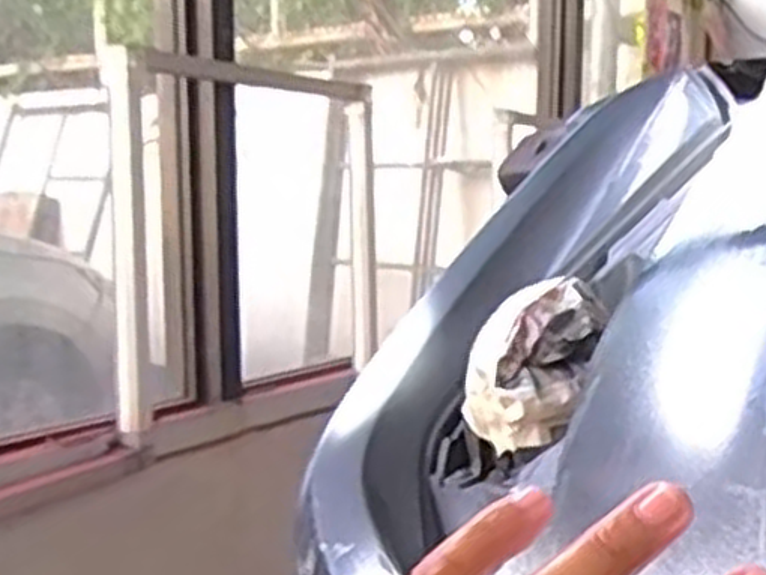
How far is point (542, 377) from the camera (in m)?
0.478
